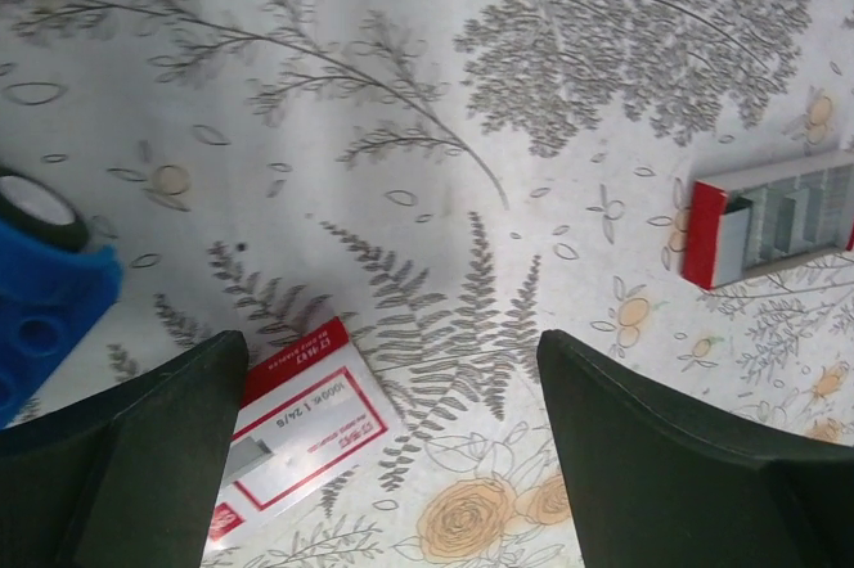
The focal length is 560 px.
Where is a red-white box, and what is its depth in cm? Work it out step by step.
Pixel: (776, 217)
Edge pixels: (769, 164), (790, 266)
Span in the image = sqrt((790 - 769)**2 + (266 - 164)**2) = 104 px
Real span ~ 3.7 cm
Distance = focal length * real span / span in the image = 560 * 3.7 / 104 = 19.9 cm
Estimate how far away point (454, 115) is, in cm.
14.8
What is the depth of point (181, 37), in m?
0.122
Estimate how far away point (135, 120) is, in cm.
12.5
